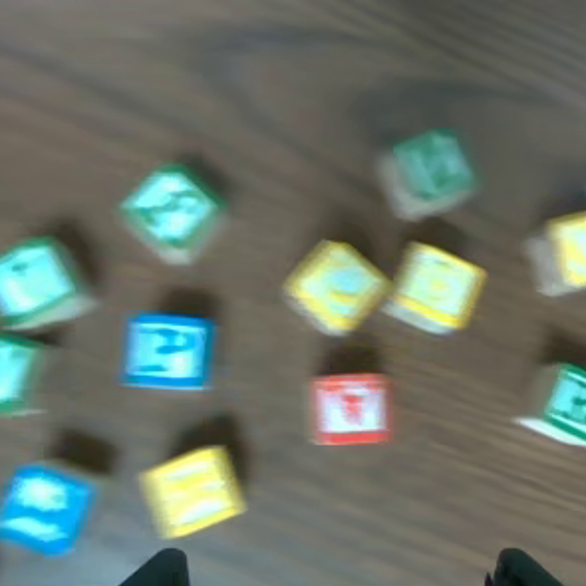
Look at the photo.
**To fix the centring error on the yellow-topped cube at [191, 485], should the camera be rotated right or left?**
left

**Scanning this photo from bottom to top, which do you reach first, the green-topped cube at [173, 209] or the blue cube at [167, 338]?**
the blue cube

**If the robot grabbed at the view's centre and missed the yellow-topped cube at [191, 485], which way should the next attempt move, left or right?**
left

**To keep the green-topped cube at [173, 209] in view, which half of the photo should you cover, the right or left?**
right

